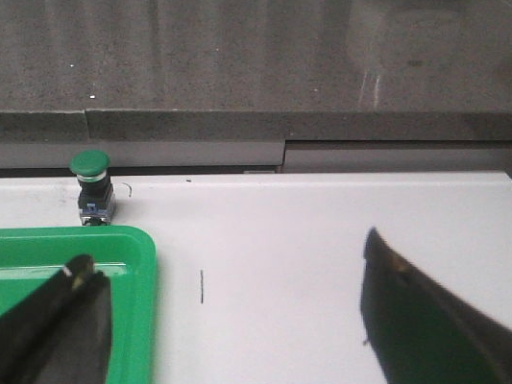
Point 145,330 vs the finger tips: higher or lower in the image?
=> Lower.
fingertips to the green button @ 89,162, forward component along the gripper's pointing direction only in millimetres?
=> 341mm.
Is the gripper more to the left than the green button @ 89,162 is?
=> No.
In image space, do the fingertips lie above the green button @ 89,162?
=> No.
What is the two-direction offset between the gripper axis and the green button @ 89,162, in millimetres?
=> Left 138mm and down 101mm.
